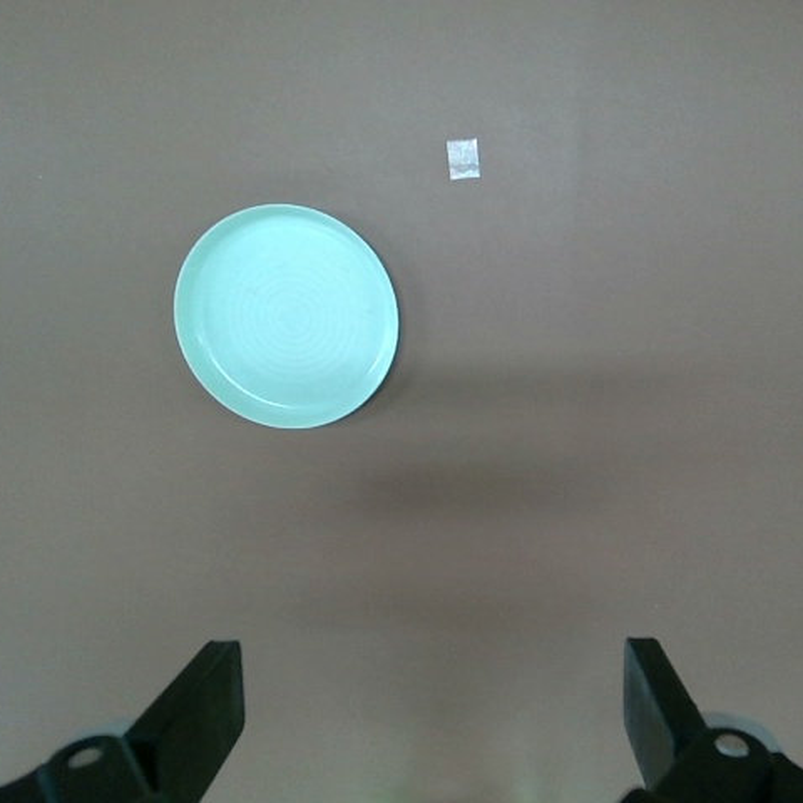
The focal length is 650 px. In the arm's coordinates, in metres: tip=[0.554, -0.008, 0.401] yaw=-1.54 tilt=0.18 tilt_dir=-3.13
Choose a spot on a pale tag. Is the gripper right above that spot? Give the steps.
Pale tag: pixel (465, 159)
Spot straight below the gripper: (464, 353)
Error right in the picture ≈ 0.005 m
Error up in the picture ≈ 0.157 m
Picture right, in the arm's axes = (cos(yaw), sin(yaw)) = (cos(-1.54), sin(-1.54)) = (0.031, -1.000)
Picture up, in the arm's axes = (-sin(yaw), cos(yaw)) = (1.000, 0.031)
Move = error right × picture right + error up × picture up = 0.005 × (0.031, -1.000) + 0.157 × (1.000, 0.031) = (0.157, 0.000) m
Goal = tip + move = (0.554, -0.008) + (0.157, 0.000) = (0.711, -0.008) m
Length of the move = √(0.157² + 0.000²) = 0.157 m
Lined up (within 0.02 m)? 0.157 ≥ 0.02, so no
